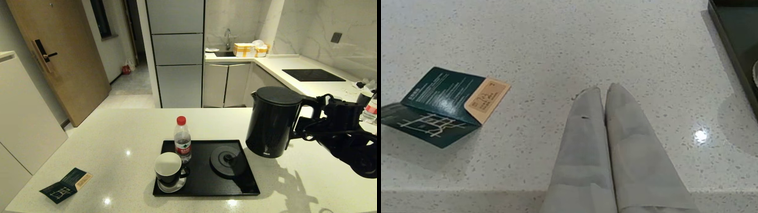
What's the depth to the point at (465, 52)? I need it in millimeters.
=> 496 mm
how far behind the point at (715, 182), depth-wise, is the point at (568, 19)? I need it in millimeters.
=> 200 mm
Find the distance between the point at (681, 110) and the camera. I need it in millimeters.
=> 418 mm
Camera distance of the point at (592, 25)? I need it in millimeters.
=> 541 mm
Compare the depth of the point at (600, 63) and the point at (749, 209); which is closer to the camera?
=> the point at (749, 209)
